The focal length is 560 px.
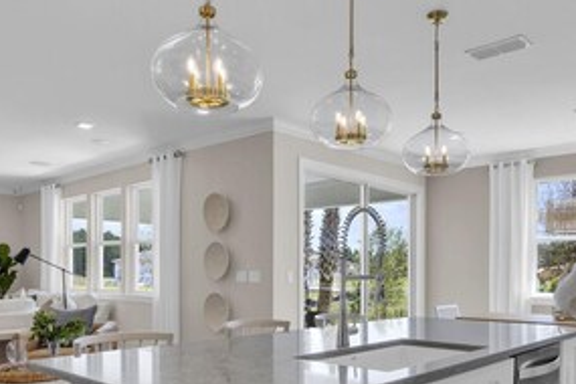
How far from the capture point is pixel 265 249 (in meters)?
5.17

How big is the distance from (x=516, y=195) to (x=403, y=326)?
159 inches

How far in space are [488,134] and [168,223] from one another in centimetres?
350

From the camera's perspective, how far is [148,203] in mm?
7531

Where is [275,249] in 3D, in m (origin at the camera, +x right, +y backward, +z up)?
(-0.10, -5.11, -0.55)

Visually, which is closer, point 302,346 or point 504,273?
point 302,346

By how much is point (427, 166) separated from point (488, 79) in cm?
147

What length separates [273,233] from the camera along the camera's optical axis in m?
5.11

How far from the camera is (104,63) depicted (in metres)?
4.07

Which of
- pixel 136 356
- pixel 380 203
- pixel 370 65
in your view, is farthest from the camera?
pixel 380 203

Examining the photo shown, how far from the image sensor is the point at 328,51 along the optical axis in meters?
3.72

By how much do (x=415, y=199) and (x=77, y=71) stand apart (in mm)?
4376

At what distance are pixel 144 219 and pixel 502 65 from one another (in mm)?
5055

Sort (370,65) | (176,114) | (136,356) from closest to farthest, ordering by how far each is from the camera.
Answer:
(136,356) < (370,65) < (176,114)

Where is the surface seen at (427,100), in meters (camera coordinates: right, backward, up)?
(1.14, -4.67, 0.72)

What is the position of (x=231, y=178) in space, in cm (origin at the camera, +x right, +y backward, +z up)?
(-55, -569, 9)

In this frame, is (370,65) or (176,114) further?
(176,114)

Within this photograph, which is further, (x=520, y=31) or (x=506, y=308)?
(x=506, y=308)

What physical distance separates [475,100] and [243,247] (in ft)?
8.11

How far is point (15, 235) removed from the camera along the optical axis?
9.55m

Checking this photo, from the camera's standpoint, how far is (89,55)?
3.92 meters

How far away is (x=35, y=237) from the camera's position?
9105 millimetres

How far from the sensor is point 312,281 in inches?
224
